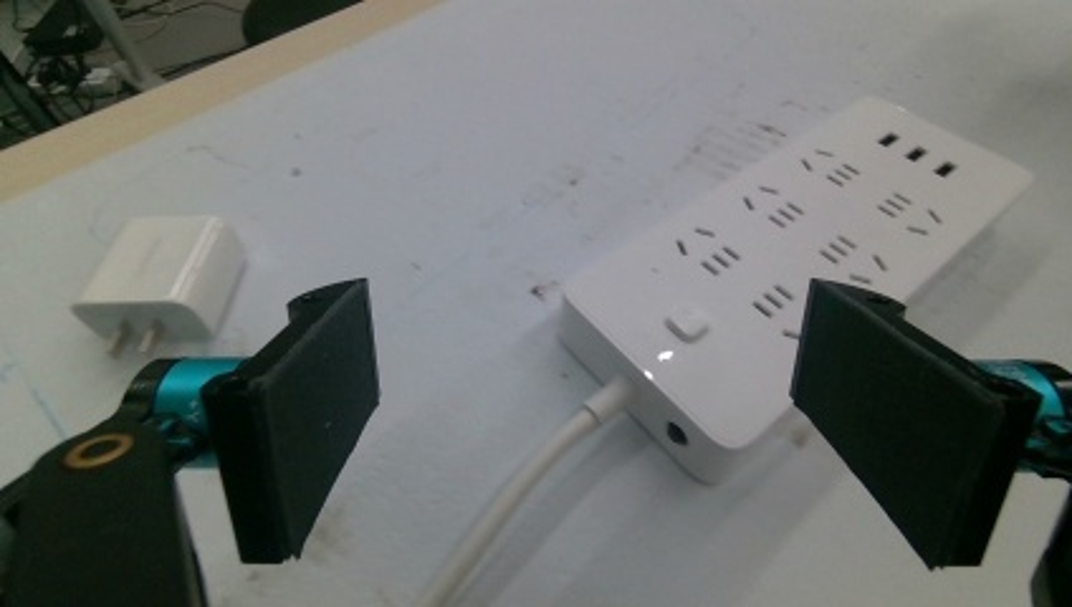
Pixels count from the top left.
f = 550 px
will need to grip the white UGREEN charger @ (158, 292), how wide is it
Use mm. 52 millimeters.
